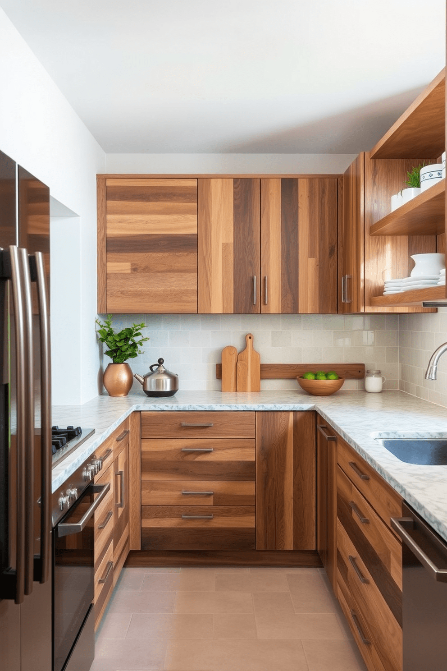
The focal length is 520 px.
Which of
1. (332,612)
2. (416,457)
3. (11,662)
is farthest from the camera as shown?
(332,612)

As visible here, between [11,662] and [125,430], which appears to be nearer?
[11,662]

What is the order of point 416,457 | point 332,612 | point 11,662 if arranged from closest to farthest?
point 11,662
point 416,457
point 332,612

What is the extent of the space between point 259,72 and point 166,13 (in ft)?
1.95

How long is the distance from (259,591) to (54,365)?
64.2 inches

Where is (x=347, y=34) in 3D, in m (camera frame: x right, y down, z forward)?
(0.49, -1.19, 2.05)

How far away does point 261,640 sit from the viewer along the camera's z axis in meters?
2.24

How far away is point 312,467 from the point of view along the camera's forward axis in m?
2.93

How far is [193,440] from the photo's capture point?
9.69 ft

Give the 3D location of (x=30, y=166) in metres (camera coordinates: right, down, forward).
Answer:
(-0.80, -0.71, 2.16)

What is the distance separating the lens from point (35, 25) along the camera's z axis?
6.49 ft

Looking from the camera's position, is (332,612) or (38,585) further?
(332,612)

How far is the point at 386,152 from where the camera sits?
2750 mm

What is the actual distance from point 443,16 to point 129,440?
2429 mm

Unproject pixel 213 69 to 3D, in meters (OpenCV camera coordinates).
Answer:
(-0.05, -1.20, 2.33)

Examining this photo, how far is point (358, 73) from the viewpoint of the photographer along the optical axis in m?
2.37

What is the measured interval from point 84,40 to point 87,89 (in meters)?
0.45

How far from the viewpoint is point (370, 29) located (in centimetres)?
201

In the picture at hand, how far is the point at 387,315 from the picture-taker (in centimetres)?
358

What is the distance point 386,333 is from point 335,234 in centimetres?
81

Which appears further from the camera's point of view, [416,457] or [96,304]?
[96,304]

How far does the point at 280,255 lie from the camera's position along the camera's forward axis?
128 inches

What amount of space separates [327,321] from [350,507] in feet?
5.44
